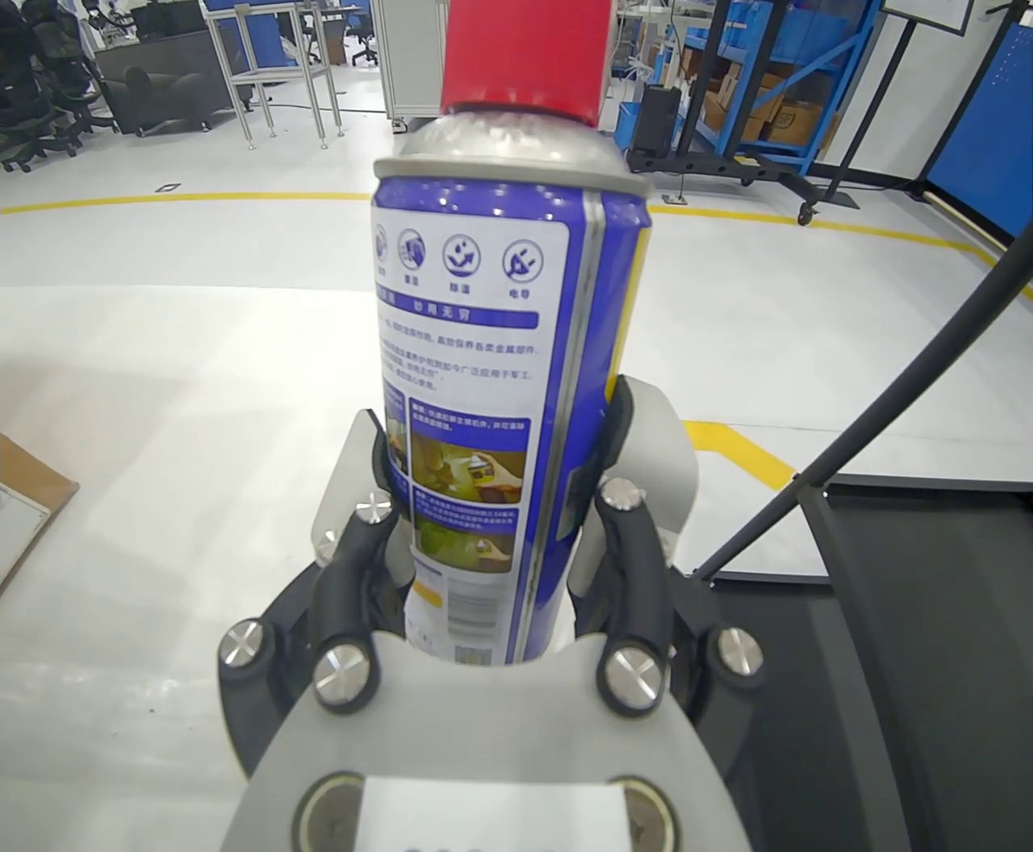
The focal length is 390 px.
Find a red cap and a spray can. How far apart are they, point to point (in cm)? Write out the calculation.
Red cap: at (533, 54), depth ≈ 6.6 cm
Spray can: at (511, 223), depth ≈ 6.4 cm
Difference across the image ≈ 3.4 cm
Depth difference = 6.6 - 6.4 = 0.2 cm
Distance = √(difference across the image² + depth difference²) = √(3.4² + 0.2²) = 3.4 cm
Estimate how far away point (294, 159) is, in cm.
250.0
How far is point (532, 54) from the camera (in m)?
0.07
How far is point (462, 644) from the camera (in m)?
0.12
